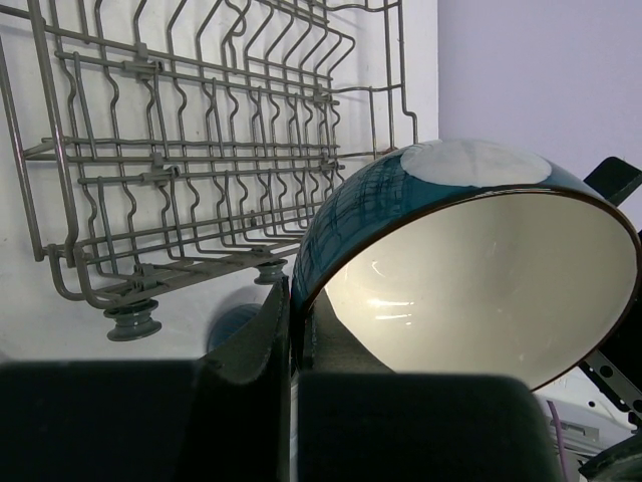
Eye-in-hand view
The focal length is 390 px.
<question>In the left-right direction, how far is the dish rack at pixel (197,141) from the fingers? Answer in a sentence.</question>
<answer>To line the gripper up with the dish rack at pixel (197,141), it needs to move 4 in to the left.</answer>
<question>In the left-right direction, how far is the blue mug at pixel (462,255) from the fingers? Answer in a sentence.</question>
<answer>To line the gripper up with the blue mug at pixel (462,255), it needs to move 3 in to the right.</answer>
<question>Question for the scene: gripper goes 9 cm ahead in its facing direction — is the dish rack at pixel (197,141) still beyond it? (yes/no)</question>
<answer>yes</answer>
